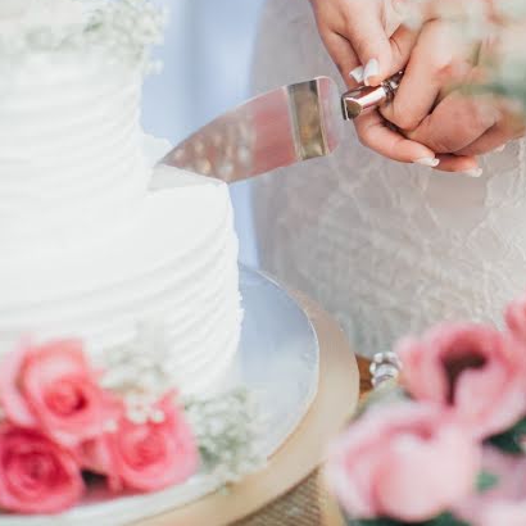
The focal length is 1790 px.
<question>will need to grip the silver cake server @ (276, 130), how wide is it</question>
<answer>around 0.06 m</answer>
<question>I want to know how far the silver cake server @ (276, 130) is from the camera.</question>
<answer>around 1.34 m</answer>
